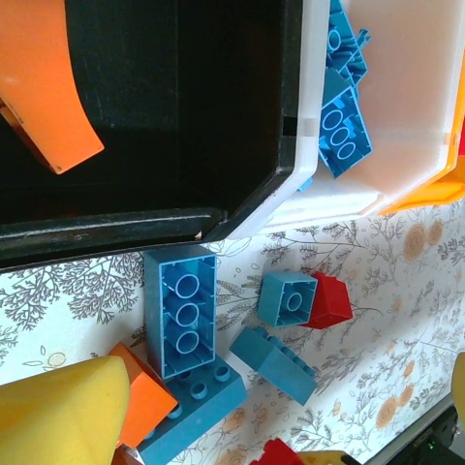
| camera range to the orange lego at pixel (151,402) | 18.2 centimetres |
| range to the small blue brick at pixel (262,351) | 23.6 centimetres |
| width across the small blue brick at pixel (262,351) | 2.4 centimetres |
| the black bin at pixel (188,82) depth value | 17.8 centimetres |
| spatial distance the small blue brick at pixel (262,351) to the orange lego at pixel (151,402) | 7.4 centimetres |
